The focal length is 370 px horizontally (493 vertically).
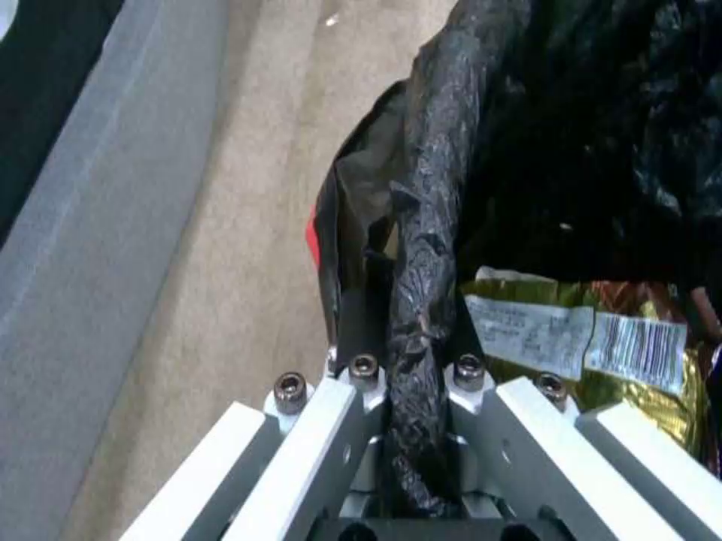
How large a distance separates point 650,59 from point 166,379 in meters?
0.513

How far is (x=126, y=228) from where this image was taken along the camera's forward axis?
0.421m

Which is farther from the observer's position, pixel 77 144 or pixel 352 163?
pixel 77 144

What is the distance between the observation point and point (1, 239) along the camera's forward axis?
304mm

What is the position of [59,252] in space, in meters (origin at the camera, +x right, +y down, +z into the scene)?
(-0.281, -0.016, 0.337)

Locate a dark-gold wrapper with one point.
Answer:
(594,341)

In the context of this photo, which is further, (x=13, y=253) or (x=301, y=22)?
(x=301, y=22)

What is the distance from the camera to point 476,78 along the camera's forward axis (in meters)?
0.126

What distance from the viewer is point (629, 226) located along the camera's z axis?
0.204 metres

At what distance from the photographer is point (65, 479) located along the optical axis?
39.3 cm

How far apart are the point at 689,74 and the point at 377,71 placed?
53.5cm

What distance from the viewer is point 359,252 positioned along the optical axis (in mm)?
133

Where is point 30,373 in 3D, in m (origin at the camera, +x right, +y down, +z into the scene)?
(-0.299, 0.066, 0.328)

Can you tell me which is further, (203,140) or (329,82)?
(329,82)

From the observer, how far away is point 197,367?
467mm

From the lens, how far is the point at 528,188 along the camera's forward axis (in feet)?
0.680

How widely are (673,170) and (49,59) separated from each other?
1.523 ft

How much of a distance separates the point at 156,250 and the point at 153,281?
0.032 meters
